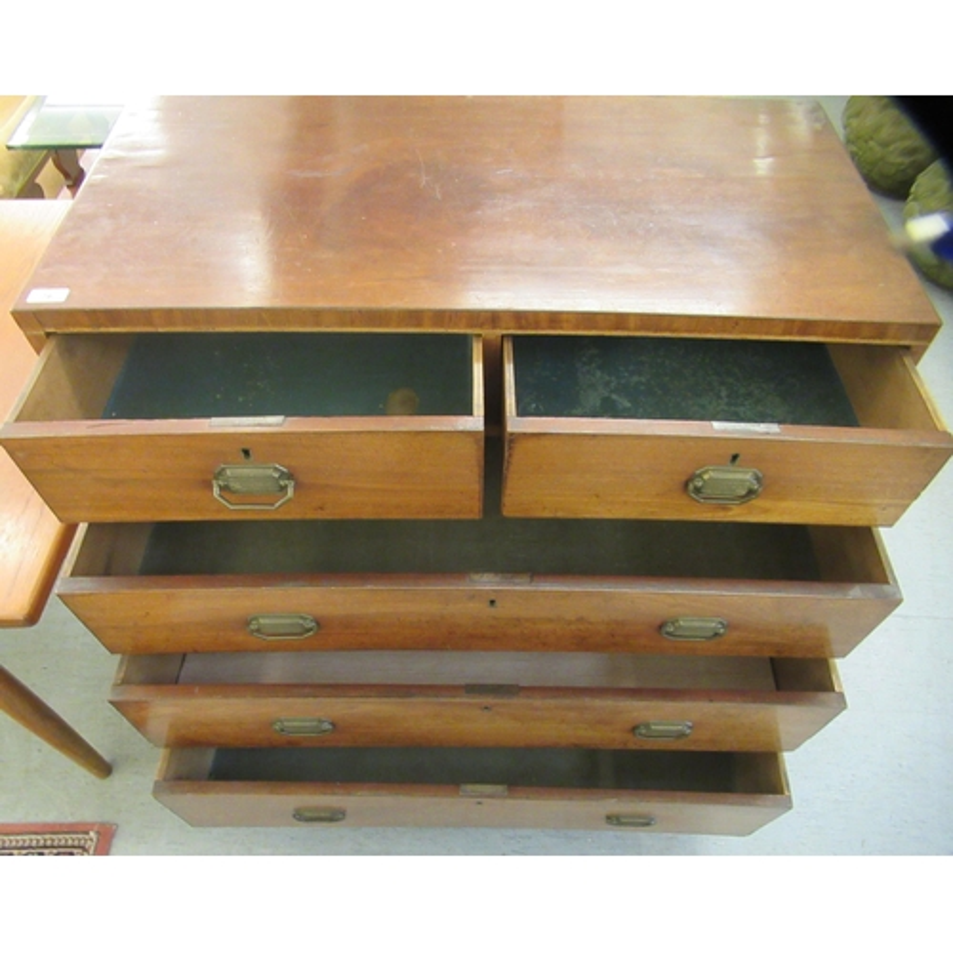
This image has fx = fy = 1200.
measured depth of the drawer front near (x=469, y=601) ... 1.42 meters.
point (x=471, y=708) observed depth ... 1.53 meters.
nearer item, point (x=934, y=793) vs point (x=283, y=222) ... Point (x=283, y=222).
straight-line distance point (x=283, y=222) to the drawer front near (x=469, y=601) ... 0.49 meters.
point (x=828, y=359) observed depth ... 1.52 meters.
Euclidean point (x=934, y=793)–point (x=471, y=708) ... 0.82 meters.
